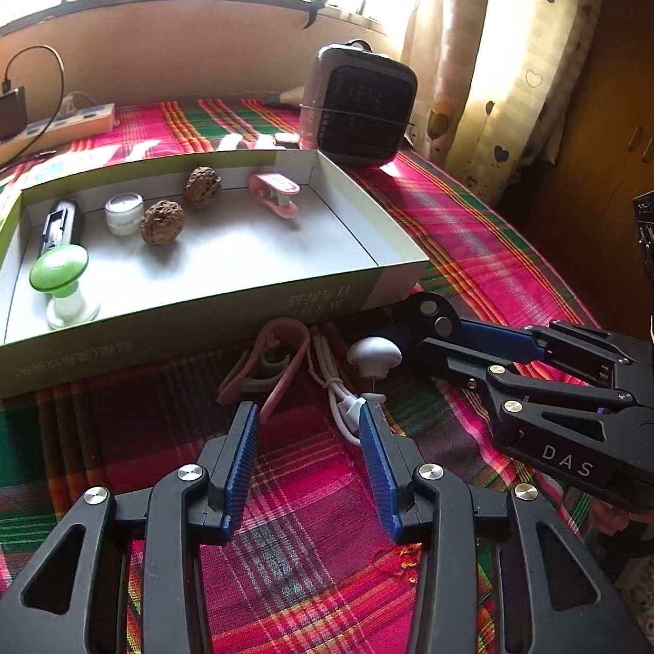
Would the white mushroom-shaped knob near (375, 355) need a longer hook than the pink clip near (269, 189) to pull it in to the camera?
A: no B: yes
A
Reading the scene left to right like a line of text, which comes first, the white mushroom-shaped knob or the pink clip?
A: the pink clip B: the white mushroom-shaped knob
A
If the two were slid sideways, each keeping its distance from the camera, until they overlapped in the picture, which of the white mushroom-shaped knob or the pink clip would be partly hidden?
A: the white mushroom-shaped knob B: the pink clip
B
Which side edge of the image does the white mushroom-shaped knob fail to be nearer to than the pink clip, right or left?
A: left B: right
A
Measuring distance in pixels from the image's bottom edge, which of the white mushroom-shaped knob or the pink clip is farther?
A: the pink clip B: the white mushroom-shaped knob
A
